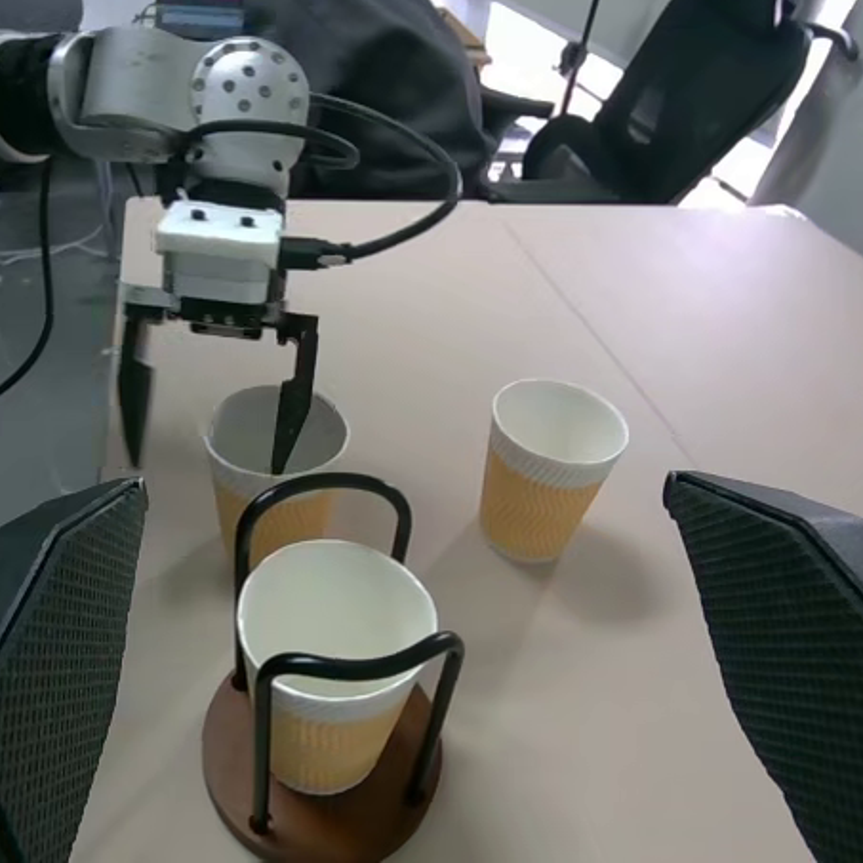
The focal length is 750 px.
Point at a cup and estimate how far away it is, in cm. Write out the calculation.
Location: (557, 416)
Endpoints: (542, 560), (566, 383)
Span in pixels = sqrt((566 - 542)^2 + (560 - 383)^2) = 179 px
Actual span: about 10.1 cm
Depth = focal length * actual span / span in pixels = 750 * 10.1 / 179 = 42.3 cm
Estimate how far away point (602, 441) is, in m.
0.407
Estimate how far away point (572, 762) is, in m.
0.336
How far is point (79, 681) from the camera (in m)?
0.077
